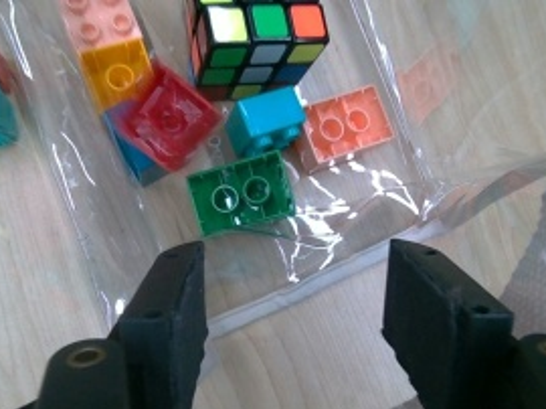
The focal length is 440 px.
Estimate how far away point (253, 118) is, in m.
0.21
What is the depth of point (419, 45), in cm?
27.2
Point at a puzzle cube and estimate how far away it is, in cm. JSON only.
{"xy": [257, 39], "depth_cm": 18.6}
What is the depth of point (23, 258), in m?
0.21
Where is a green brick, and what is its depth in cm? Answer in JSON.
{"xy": [241, 199], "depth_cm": 21.6}
